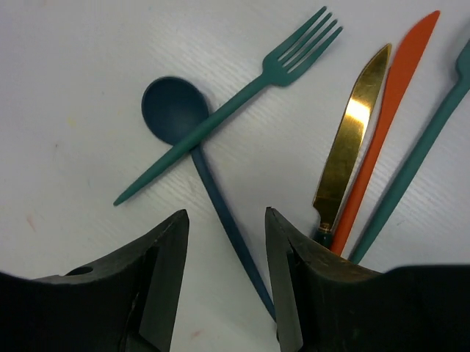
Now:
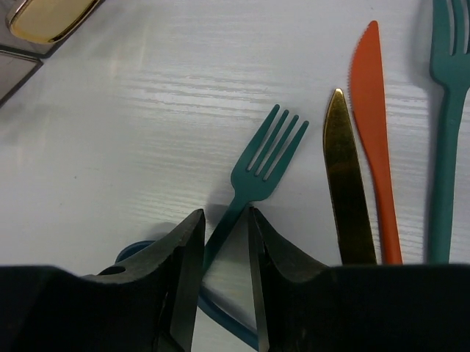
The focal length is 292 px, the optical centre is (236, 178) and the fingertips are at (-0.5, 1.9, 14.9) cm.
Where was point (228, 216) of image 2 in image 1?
[246, 88]
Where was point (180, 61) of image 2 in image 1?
out of view
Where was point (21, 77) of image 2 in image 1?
out of view
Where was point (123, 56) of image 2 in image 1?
out of view
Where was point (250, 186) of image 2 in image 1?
[275, 72]
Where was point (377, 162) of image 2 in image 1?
[386, 112]
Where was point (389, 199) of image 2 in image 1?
[379, 144]
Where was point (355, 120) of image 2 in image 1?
[387, 74]
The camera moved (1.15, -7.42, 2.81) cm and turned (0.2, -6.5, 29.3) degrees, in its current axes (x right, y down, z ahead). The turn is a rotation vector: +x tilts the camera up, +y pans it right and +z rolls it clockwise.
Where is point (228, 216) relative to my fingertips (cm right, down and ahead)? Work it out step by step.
In image 1: (246, 88)
Lens distortion: small
Without the rotation = (246, 88) rotated by (-0.2, 6.5, -29.3) degrees = (233, 87)
Parallax in y = 87 - 216 = -129 px
Pixels from centre = 87 - 178 = -91 px
Depth = (focal length * move down - pixels from centre * move ahead) / parallax = (292 * (-7.42) - (-91) * 2.81) / (-129) = (-2166.64 - (-255.71)) / (-129) = -1910.93 / (-129) = 14.8 cm
Right of the camera = (x - centre x) * depth / focal length = (228 - 236) * 14.8 / 292 = -0.4 cm
Down from the camera = (y - centre y) * depth / focal length = (216 - 178) * 14.8 / 292 = 1.9 cm
Offset = (right, down, depth) - fingertips = (-0.4, 1.9, 14.8) - (-0.5, 1.9, 14.9) = (0.1, 0.0, -0.1) cm
Between the fingers? yes
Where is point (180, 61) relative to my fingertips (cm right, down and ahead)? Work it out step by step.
In image 1: out of view, so can't triangulate
Depth by eye ≈ 14.4 cm
Right of the camera = (x - centre x) * depth / focal length = (180 - 236) * 14.4 / 292 = -2.8 cm
Down from the camera = (y - centre y) * depth / focal length = (61 - 178) * 14.4 / 292 = -5.8 cm
Offset = (right, down, depth) - fingertips = (-2.8, -5.8, 14.4) - (-0.5, 1.9, 14.9) = (-2.3, -7.7, -0.5) cm
Between the fingers? no
